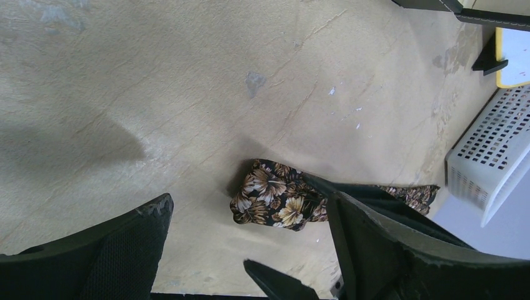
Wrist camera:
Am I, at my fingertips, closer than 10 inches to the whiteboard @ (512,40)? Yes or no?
no
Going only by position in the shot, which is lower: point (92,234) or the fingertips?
Point (92,234) is lower in the shot.
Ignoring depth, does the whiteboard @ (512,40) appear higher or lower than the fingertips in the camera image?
The whiteboard @ (512,40) is higher in the camera image.
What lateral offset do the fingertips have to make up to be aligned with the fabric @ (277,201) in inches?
Around 0.5 inches right.
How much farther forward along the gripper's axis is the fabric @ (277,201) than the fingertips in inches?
I'd say 1.0 inches.
